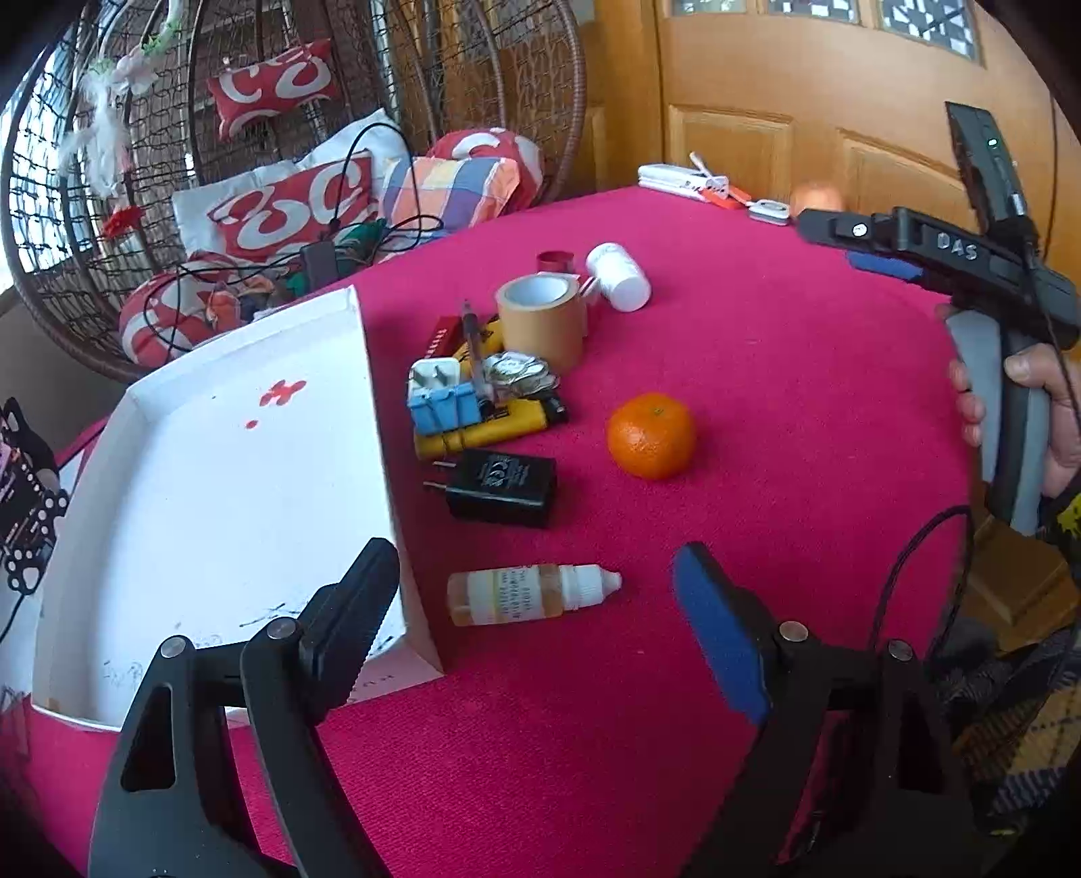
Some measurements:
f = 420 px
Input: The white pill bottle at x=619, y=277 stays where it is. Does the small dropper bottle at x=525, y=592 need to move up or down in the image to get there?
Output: Up
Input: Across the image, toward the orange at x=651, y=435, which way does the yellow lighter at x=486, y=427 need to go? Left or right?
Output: Right
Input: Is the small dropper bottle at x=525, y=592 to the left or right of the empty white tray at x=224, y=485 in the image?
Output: Right
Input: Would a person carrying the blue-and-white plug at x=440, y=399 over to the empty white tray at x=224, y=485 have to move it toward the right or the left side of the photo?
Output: Left
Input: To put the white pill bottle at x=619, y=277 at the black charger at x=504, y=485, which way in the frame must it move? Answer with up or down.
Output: Down
